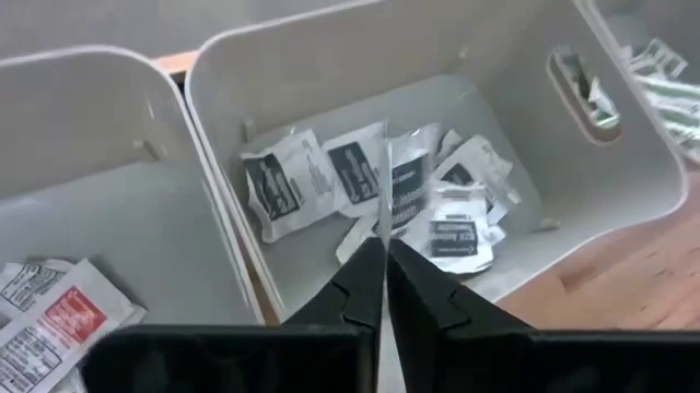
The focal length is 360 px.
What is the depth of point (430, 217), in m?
0.197
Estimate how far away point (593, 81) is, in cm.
18.6
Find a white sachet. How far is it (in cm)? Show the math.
Position in the image: (290, 173)
Edge pixels: (248, 201), (332, 168)
Span in the image = √((332 - 248)² + (201 - 168)²) = 90 px
True span ≈ 5.0 cm
Depth = focal length × true span / span in the image = 360 × 5.0 / 90 = 20.0 cm
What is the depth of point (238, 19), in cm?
22.6
